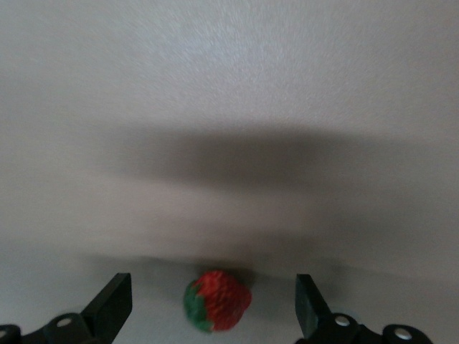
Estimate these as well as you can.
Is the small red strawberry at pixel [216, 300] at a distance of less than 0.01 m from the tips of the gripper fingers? no
